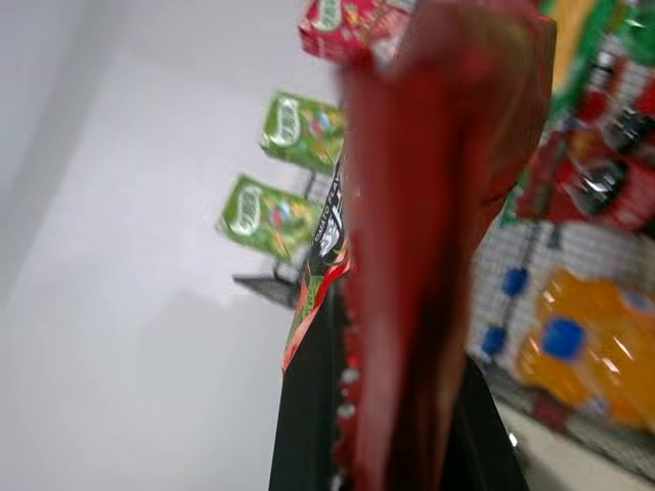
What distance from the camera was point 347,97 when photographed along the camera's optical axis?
2.54 inches

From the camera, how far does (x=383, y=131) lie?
6.1cm

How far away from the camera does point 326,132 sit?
461 mm

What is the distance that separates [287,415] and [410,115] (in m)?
0.053

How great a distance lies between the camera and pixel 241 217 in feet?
1.521

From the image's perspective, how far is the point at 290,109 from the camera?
475 mm

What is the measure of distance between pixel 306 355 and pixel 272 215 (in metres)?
0.391

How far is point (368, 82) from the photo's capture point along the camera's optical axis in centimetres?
6.2

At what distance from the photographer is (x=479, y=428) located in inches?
2.58

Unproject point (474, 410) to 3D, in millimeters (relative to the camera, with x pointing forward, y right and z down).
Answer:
(67, 25, 28)

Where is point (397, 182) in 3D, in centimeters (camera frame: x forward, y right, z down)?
(6.0, 1.0, -1.0)

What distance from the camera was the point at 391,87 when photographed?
60 millimetres

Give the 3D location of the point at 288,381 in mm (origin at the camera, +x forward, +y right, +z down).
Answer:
(72, -7, 24)

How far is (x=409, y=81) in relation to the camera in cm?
6.0
